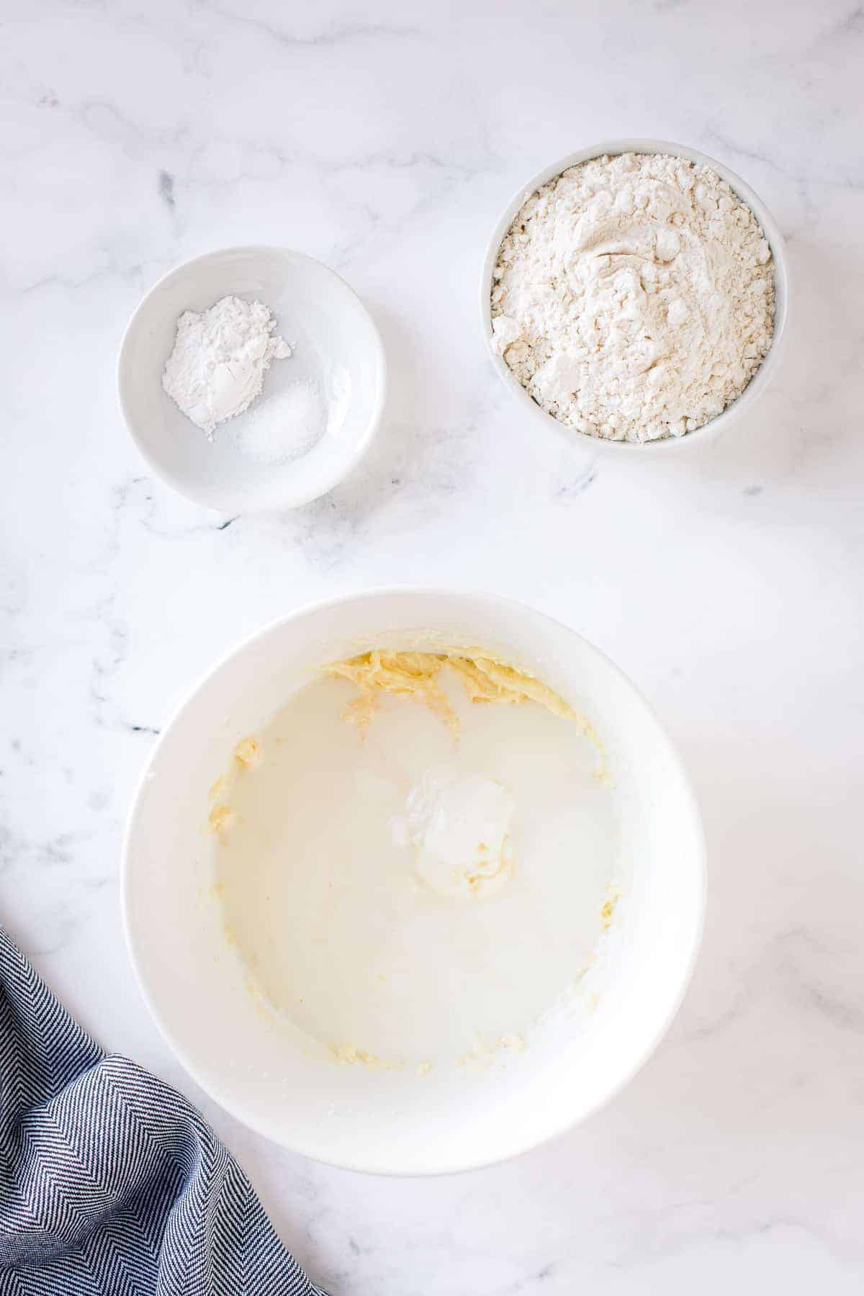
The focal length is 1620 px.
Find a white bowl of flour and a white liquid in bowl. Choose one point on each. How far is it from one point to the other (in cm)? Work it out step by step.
White bowl of flour: pixel (633, 297), depth ~ 66.7 cm
White liquid in bowl: pixel (385, 888), depth ~ 71.8 cm
Difference in the image plane ~ 27.1 cm
Depth difference = 71.8 - 66.7 = 5.1 cm
Distance = sqrt(difference in the image plane**2 + depth difference**2) = sqrt(27.1**2 + 5.1**2) = 27.6 cm
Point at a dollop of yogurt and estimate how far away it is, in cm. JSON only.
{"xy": [459, 832], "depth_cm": 71.3}
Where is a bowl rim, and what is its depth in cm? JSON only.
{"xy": [518, 1145], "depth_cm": 66.4}
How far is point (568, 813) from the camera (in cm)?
71.1
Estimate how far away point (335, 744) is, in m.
0.718
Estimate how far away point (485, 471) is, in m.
0.723
